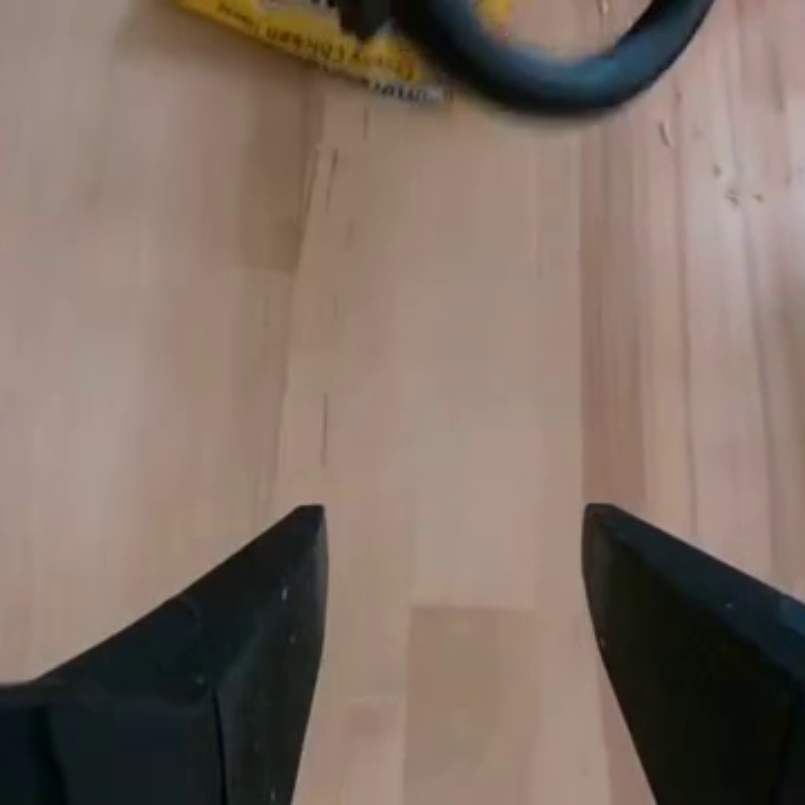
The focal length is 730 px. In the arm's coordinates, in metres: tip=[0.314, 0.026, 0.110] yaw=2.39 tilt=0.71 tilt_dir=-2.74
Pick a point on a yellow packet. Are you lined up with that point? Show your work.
Yellow packet: at (338, 48)
Spot straight below the gripper: (297, 572)
Offset right in the picture: about 0.005 m
Offset up in the picture: about 0.184 m
Picture right, in the arm's axes = (cos(yaw), sin(yaw)) = (cos(2.39), sin(2.39)) = (-0.731, 0.683)
Picture up, in the arm's axes = (-sin(yaw), cos(yaw)) = (-0.683, -0.731)
Move = offset right * picture right + offset up * picture up = 0.005 * (-0.731, 0.683) + 0.184 * (-0.683, -0.731) = (-0.129, -0.131) m
New position = tip + move = (0.314, 0.026) + (-0.129, -0.131) = (0.185, -0.105) m
Distance to move = sqrt((-0.129)^2 + (-0.131)^2) = 0.184 m
Lined up (within 0.02 m)? 0.184 >= 0.02, so no
